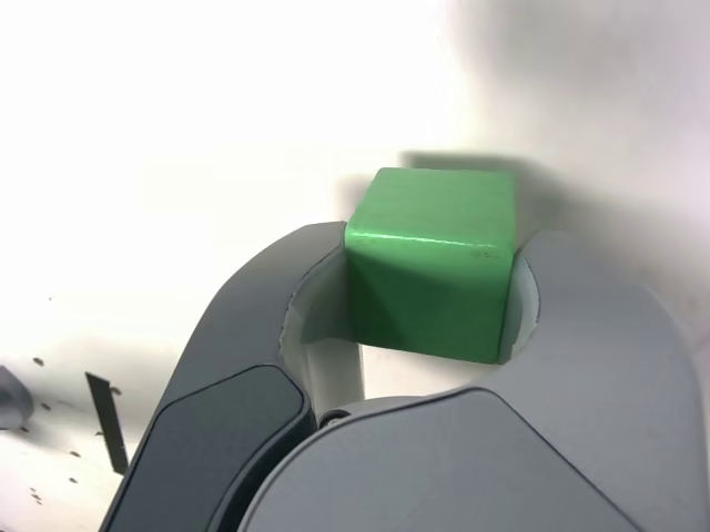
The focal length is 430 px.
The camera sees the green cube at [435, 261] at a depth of 9.9 cm.
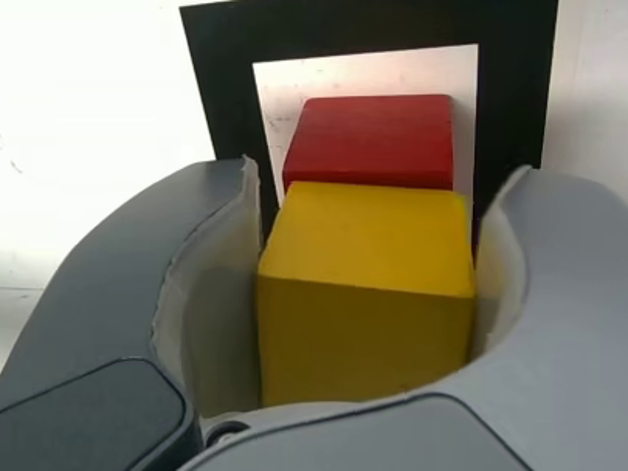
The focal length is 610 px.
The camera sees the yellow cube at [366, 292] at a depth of 11.1 cm.
